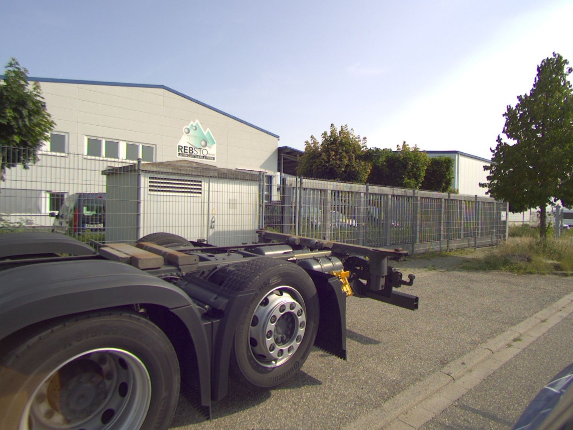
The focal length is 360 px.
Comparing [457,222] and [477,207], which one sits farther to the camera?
[477,207]

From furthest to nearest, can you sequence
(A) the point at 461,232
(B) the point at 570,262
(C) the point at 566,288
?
(A) the point at 461,232, (B) the point at 570,262, (C) the point at 566,288

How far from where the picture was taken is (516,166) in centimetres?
1110

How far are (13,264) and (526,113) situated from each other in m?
13.2

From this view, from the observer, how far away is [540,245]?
10.6 metres

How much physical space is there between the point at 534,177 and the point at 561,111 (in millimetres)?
1851

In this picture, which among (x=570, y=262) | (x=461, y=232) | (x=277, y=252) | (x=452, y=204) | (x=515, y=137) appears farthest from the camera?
(x=461, y=232)

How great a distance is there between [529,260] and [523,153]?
3165 mm

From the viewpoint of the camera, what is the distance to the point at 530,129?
11020 millimetres

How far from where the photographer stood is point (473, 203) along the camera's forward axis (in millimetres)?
14749

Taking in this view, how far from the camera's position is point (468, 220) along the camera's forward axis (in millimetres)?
14567

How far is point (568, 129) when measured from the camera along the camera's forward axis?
10.4m

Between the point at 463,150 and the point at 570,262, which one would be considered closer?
the point at 570,262

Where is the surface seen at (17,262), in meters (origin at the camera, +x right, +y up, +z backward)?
(-2.12, -0.36, -2.71)

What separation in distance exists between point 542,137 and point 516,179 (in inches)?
53.0

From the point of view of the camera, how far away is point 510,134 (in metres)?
11.3

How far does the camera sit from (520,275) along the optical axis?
28.6 feet

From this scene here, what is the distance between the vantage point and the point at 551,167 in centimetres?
1050

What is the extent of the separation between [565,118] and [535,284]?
5535 mm

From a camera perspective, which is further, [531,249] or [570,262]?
[531,249]

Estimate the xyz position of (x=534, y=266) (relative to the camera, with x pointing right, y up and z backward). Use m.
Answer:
(6.25, -1.24, -9.32)

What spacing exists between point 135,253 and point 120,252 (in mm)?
568

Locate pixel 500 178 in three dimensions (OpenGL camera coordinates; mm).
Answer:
(6534, 1082, -11184)
